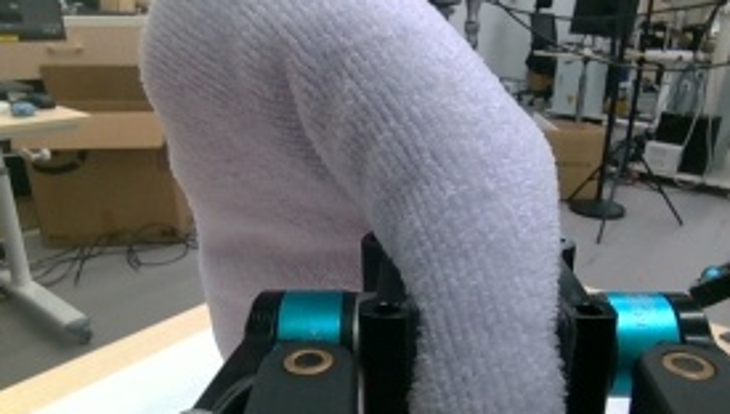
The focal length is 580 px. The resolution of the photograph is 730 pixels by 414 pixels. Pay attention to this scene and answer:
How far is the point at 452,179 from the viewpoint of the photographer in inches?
3.25

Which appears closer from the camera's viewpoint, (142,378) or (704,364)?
(704,364)

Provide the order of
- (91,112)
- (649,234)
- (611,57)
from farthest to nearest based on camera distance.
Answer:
(611,57)
(649,234)
(91,112)

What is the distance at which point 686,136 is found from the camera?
10.220 ft

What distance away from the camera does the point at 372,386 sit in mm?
80

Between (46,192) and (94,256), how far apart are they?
0.288 metres

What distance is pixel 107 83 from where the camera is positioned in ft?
7.628

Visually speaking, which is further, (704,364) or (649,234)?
(649,234)

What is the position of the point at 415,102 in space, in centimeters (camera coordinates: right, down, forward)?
(0.8, -1.5, 8.6)

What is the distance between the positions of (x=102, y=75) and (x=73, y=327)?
108.2 cm

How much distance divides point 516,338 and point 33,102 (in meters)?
1.794

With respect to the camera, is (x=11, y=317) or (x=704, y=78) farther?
(x=704, y=78)

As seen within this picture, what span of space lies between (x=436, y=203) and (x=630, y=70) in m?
3.908

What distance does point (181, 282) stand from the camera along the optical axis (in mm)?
2032

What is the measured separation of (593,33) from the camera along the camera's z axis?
341.3cm

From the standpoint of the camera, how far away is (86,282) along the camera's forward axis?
202.6 cm

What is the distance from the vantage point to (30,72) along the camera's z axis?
89.75 inches

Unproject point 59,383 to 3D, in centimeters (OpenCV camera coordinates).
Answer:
(-23.6, 13.8, 45.6)

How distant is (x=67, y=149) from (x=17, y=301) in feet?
1.984

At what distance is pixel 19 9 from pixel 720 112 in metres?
3.264

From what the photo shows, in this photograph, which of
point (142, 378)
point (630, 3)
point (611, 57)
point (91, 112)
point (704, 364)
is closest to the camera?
point (704, 364)

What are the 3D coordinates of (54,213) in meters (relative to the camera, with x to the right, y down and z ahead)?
(-1.172, 0.030, 2.270)

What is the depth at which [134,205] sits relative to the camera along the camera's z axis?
2321 millimetres
